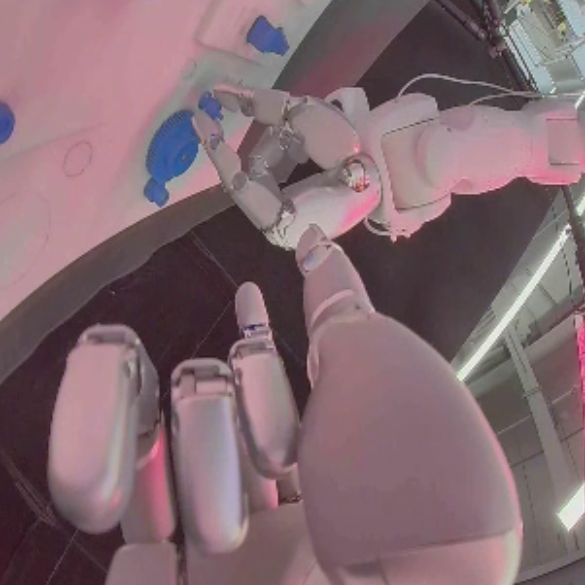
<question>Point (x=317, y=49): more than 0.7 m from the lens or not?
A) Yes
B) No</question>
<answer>B</answer>
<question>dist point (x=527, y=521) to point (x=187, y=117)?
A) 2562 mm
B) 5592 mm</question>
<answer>A</answer>
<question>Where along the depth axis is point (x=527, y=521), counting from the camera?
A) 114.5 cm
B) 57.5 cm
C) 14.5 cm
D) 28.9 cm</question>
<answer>A</answer>
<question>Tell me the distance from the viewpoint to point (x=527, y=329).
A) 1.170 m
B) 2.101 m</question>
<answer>B</answer>
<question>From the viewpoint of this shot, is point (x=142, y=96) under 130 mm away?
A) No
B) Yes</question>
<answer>A</answer>
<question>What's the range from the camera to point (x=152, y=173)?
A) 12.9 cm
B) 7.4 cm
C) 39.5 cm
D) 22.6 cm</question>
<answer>D</answer>
